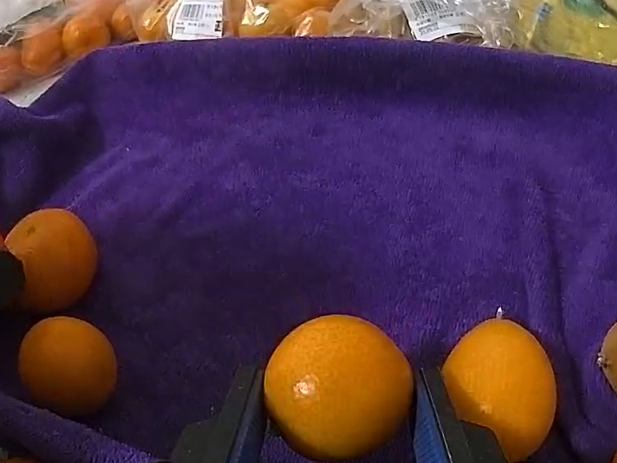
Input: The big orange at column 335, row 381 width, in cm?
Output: 3 cm
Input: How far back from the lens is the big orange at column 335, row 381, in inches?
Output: 4 in
